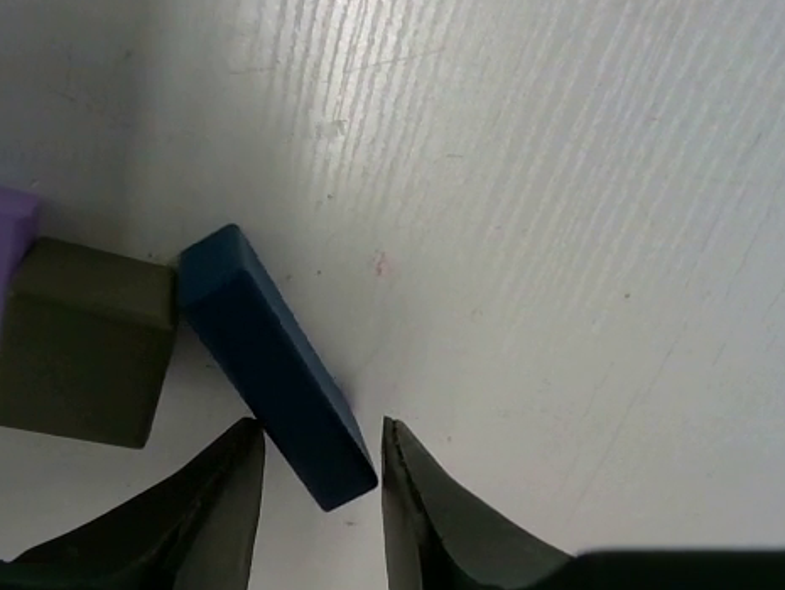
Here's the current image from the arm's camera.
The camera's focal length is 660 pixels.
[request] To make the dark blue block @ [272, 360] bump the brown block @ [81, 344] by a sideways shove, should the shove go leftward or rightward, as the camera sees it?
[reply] leftward
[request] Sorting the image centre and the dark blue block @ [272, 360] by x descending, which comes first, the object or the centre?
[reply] the centre
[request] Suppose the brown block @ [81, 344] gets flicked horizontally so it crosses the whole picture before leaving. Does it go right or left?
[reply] right
